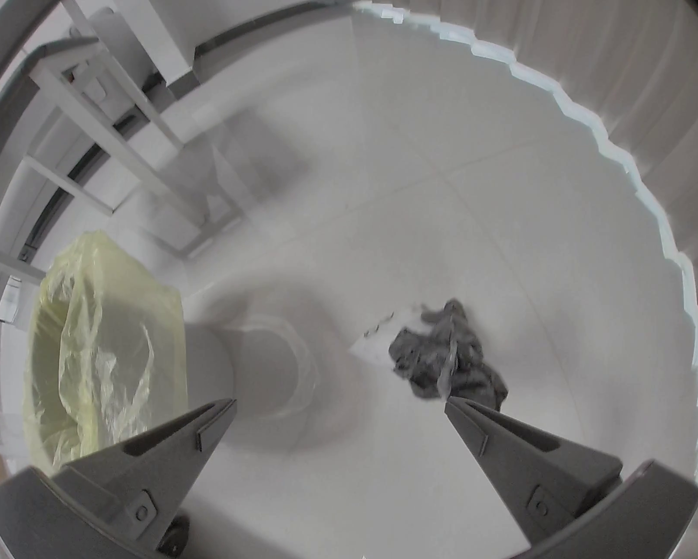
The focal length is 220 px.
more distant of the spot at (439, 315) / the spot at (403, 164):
The spot at (403, 164)
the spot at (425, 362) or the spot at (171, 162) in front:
The spot at (425, 362)
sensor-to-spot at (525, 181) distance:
37.7 cm
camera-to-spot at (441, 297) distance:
32.5 cm
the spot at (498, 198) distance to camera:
36.9 cm
